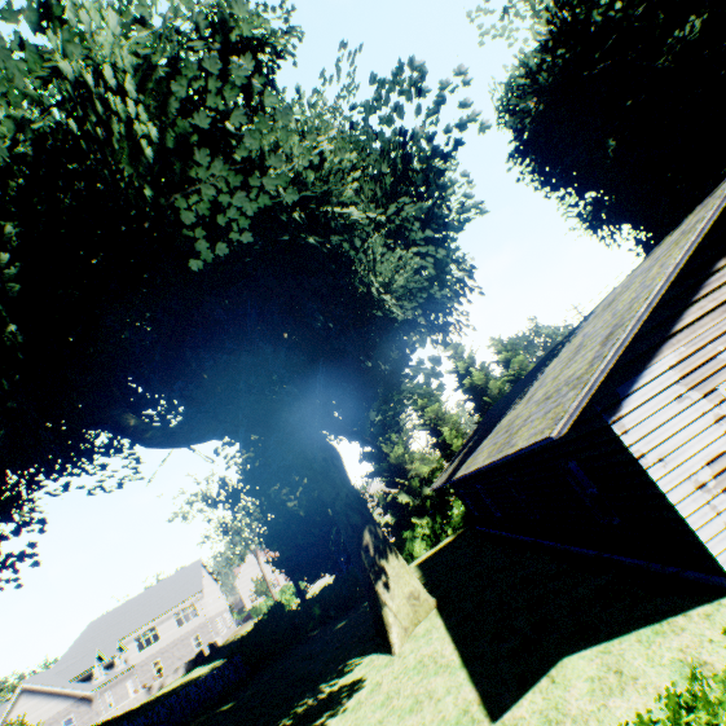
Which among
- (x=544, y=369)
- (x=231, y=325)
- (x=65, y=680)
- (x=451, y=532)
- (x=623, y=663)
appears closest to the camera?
(x=623, y=663)

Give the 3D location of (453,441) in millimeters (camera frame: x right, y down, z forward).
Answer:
(7498, 6560, 33707)

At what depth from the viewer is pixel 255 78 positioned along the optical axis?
367 inches

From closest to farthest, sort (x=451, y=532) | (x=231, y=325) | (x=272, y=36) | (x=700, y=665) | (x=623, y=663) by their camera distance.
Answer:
(x=700, y=665)
(x=623, y=663)
(x=272, y=36)
(x=231, y=325)
(x=451, y=532)

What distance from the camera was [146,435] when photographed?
16331 millimetres

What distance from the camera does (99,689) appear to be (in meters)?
41.8

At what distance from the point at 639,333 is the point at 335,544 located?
33233mm

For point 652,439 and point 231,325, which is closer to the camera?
point 652,439

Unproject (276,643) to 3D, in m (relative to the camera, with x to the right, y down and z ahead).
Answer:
(-5.54, 18.05, 25.96)

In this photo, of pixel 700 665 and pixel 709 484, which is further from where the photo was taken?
pixel 709 484

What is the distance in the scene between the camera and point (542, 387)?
37.3ft

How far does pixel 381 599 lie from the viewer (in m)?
14.5

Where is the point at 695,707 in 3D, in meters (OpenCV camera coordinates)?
(2.34, 2.42, 2.75)

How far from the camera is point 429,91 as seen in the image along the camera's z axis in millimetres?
14600

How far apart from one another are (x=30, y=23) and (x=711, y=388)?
1186 centimetres

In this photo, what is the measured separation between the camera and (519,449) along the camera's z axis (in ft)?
26.9

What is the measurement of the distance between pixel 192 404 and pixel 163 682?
4488 centimetres

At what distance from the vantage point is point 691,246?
25.6ft

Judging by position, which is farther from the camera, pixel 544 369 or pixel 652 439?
pixel 544 369

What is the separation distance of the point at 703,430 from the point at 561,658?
496 cm

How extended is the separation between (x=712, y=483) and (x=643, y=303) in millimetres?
3310

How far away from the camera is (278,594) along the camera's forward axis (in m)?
75.6

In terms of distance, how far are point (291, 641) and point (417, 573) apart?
9.92 m
